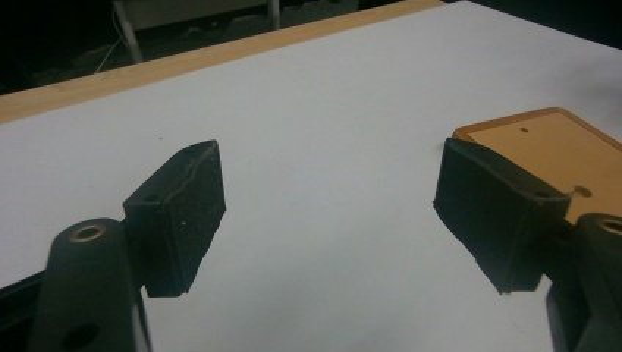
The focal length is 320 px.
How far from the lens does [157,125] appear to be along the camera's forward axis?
0.930 feet

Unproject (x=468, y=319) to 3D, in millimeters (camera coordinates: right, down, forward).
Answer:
(87, 79, 174)

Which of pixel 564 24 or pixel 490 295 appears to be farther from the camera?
pixel 564 24

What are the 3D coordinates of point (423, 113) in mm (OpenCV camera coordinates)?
(111, -62, 316)

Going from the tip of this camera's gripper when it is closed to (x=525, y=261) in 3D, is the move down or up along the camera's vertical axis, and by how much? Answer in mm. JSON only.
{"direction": "down", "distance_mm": 25}

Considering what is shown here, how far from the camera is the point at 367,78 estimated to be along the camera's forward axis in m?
0.362

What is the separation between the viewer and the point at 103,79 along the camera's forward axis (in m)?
0.347

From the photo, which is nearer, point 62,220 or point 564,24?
point 62,220

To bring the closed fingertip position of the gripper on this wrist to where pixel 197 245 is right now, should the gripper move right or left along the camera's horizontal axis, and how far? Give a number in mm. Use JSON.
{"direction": "left", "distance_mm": 35}

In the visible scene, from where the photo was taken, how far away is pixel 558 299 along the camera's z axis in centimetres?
7.0

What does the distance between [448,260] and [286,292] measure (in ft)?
0.337

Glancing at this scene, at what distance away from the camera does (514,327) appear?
17.1 centimetres

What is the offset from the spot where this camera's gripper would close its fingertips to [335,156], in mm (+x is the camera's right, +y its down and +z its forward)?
(15, -12, 157)

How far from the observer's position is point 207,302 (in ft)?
0.568

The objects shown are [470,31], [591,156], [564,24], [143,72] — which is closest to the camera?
[591,156]

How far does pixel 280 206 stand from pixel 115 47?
1.880 meters

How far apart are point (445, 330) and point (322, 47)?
358 mm

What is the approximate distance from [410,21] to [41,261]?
54.0cm

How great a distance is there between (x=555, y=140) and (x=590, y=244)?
0.809 feet

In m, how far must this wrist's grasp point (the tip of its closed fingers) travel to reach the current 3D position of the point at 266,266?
0.106

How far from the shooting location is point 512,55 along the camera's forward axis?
1.406ft

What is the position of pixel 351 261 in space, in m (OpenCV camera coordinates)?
(0.025, 0.053, 0.196)

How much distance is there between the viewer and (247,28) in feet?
6.156

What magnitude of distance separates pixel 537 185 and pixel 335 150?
0.199 m

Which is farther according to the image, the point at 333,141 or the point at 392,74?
the point at 392,74

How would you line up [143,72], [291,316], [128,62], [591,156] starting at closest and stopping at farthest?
[291,316] < [591,156] < [143,72] < [128,62]

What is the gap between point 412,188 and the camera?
0.243 m
